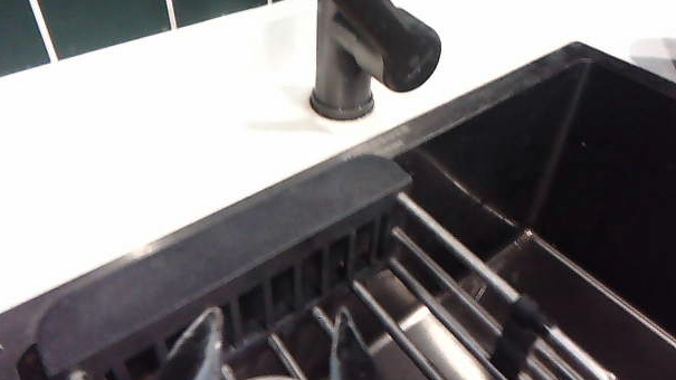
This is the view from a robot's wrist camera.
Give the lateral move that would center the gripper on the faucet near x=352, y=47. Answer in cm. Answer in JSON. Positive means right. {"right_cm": 2.2}
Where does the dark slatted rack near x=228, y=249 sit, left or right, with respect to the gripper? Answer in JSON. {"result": "left"}
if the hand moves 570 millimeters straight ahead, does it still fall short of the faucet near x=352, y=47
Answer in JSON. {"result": false}
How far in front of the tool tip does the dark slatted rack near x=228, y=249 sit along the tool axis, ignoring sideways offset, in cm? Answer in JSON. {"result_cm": 13.6}
